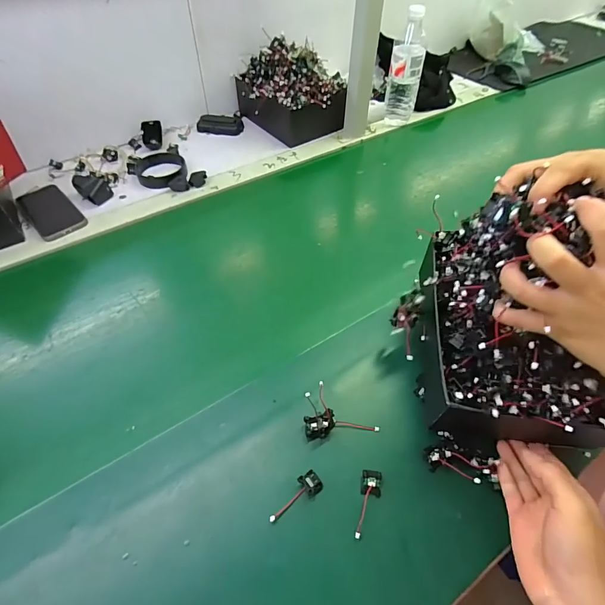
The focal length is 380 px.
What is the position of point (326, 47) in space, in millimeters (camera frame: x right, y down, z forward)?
(56, -597, 881)

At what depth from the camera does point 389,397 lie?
0.47 m

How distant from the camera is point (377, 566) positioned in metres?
0.37

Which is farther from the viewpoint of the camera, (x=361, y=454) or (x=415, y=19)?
(x=415, y=19)

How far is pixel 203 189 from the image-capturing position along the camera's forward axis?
73.7 cm

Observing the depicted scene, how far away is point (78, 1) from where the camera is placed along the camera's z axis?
2.136 ft

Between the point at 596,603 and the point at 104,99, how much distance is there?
40.06 inches

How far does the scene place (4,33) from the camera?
2.029ft

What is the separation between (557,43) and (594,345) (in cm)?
148.8

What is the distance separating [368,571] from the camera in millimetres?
365

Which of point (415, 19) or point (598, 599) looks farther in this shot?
point (415, 19)

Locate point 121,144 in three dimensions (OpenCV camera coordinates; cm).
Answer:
(-40.5, -35.3, 84.2)

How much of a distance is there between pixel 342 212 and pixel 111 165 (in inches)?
22.10

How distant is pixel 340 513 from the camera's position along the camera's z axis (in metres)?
0.40

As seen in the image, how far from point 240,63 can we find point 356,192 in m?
0.41

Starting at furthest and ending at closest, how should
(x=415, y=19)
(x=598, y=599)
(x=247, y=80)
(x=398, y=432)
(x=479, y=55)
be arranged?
1. (x=479, y=55)
2. (x=247, y=80)
3. (x=415, y=19)
4. (x=398, y=432)
5. (x=598, y=599)

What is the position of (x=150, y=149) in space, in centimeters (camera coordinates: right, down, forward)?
(-33.6, -33.9, 83.3)

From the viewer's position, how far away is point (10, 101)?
67.8 cm

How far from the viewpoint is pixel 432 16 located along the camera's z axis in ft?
3.95

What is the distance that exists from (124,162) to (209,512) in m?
0.69

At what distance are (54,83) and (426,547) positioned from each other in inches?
36.74

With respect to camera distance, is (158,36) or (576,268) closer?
(576,268)

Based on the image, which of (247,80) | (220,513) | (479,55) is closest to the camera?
(220,513)
